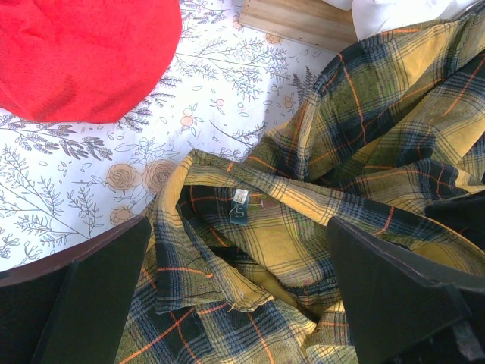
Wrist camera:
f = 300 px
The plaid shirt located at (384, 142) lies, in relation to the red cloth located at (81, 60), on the right side of it in the image.
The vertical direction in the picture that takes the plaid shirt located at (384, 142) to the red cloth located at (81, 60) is up.
